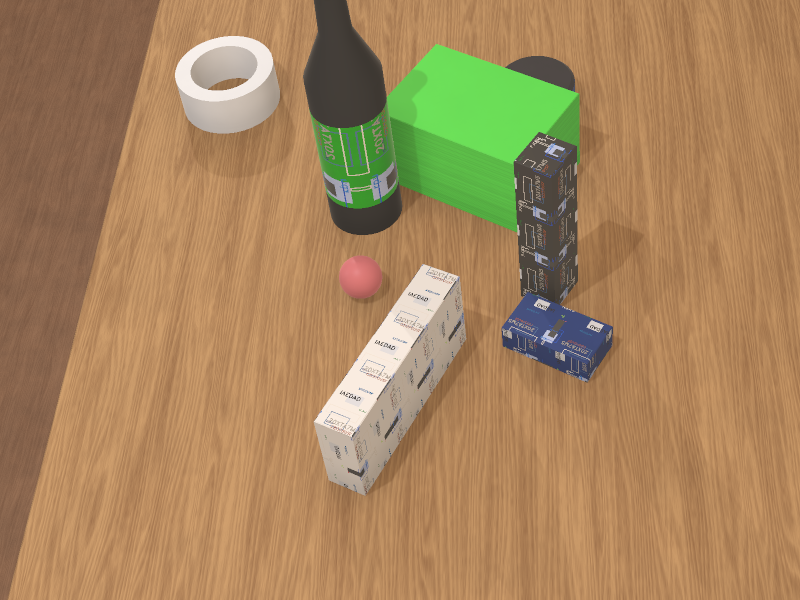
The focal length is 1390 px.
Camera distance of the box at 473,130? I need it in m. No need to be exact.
1.4
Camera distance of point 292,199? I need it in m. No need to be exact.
1.5
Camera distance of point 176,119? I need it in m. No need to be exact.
1.6
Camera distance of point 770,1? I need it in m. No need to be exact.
1.6
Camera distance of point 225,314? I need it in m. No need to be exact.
1.4
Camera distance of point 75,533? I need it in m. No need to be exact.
1.2
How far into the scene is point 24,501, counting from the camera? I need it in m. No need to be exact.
2.4
